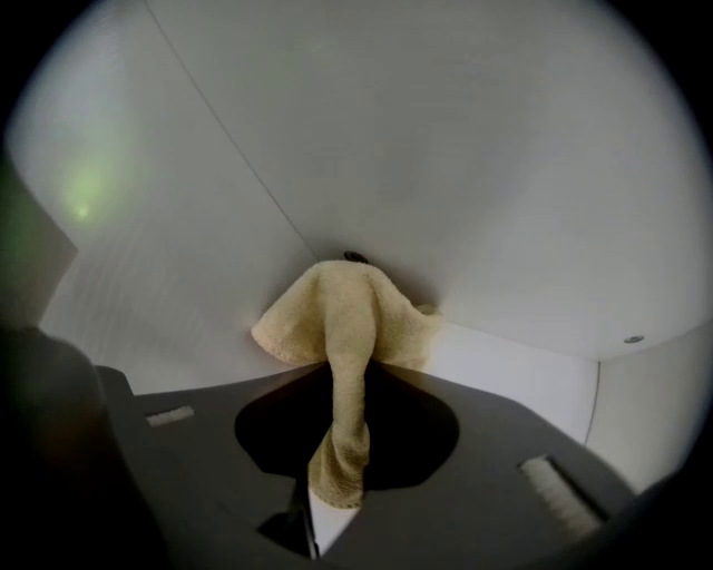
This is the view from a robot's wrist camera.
the yellow cloth @ <347, 318> depth from viewpoint (cm)	9.1
the spot at <294, 372> camera depth (cm)	8.1
the spot at <496, 278> z-depth (cm)	6.8
measured depth of the spot at <499, 336> (cm)	10.4
